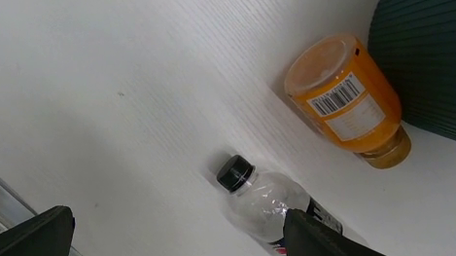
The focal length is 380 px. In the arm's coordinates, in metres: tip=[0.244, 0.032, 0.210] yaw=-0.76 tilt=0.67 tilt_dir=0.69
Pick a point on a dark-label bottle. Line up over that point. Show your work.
Dark-label bottle: pixel (261, 203)
Where the gripper would land: (165, 142)
Offset right in the image ≈ 0.079 m
Offset up in the image ≈ -0.047 m
Image right, in the arm's axes = (cos(yaw), sin(yaw)) = (cos(-0.76), sin(-0.76)) = (0.725, -0.689)
Image up, in the arm's axes = (-sin(yaw), cos(yaw)) = (0.689, 0.725)
Move = offset right × image right + offset up × image up = 0.079 × (0.725, -0.689) + (-0.047) × (0.689, 0.725) = (0.025, -0.089) m
Goal = tip + move = (0.244, 0.032) + (0.025, -0.089) = (0.269, -0.057) m
Length of the move = √(0.025² + (-0.089)²) = 0.092 m
Lined up to begin with (within 0.02 m)? 0.092 ≥ 0.02, so no
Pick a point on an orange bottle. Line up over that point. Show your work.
Orange bottle: pixel (346, 101)
Where the gripper would land: (165, 142)
Offset right in the image ≈ 0.131 m
Offset up in the image ≈ 0.039 m
Image right, in the arm's axes = (cos(yaw), sin(yaw)) = (cos(-0.76), sin(-0.76)) = (0.725, -0.689)
Image up, in the arm's axes = (-sin(yaw), cos(yaw)) = (0.689, 0.725)
Move = offset right × image right + offset up × image up = 0.131 × (0.725, -0.689) + 0.039 × (0.689, 0.725) = (0.122, -0.062) m
Goal = tip + move = (0.244, 0.032) + (0.122, -0.062) = (0.366, -0.030) m
Length of the move = √(0.122² + (-0.062)²) = 0.137 m
Lined up to begin with (within 0.02 m)? 0.137 ≥ 0.02, so no
